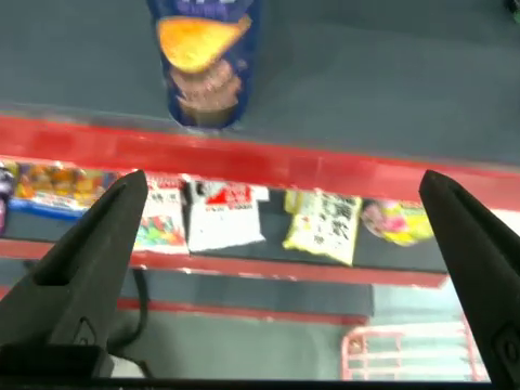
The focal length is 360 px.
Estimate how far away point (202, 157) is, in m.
0.293
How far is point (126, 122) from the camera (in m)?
0.281
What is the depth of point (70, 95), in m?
0.287
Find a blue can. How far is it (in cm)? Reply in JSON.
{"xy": [206, 28], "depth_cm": 18.9}
